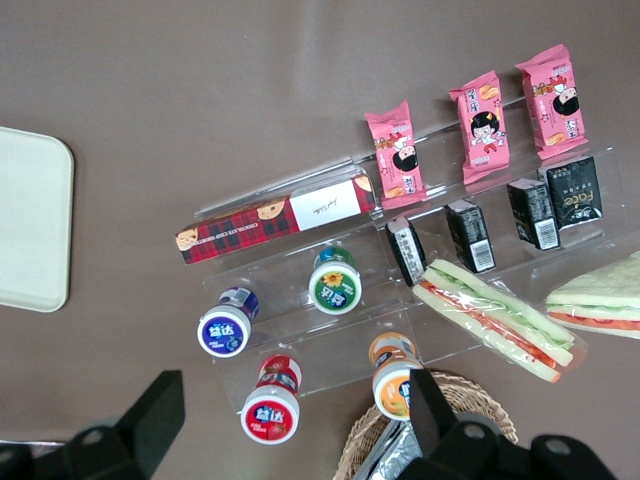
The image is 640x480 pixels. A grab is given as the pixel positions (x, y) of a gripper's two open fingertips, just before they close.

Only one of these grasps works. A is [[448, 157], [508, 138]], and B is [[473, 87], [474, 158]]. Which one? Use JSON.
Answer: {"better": "A", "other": "too_narrow"}

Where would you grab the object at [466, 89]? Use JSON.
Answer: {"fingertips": [[442, 136], [507, 113]]}

